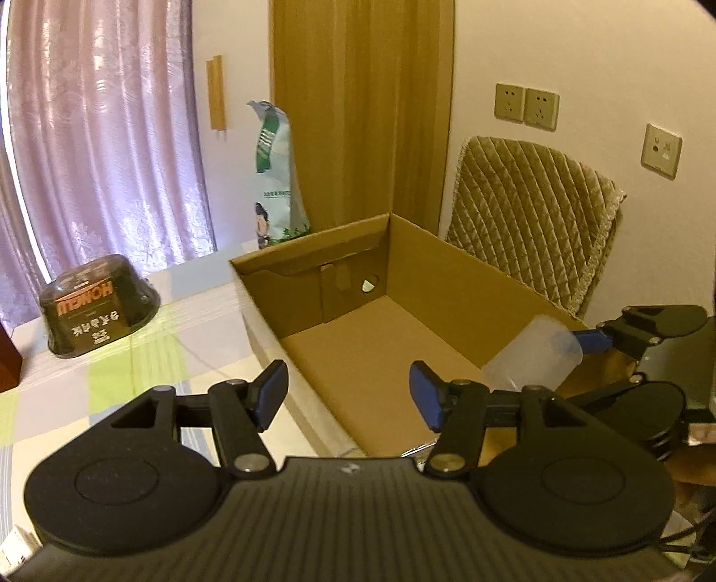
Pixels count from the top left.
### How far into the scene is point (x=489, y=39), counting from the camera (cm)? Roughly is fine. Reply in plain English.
The range from the camera to point (x=489, y=39) is 60 centimeters.

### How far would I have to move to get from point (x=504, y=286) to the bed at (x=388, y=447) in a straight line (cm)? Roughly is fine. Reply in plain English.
I can't spot any bed.

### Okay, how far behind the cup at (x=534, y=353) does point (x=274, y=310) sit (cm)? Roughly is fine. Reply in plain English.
Relative to the cup at (x=534, y=353), point (x=274, y=310) is further back by 18 centimeters.

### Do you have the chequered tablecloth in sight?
Yes.

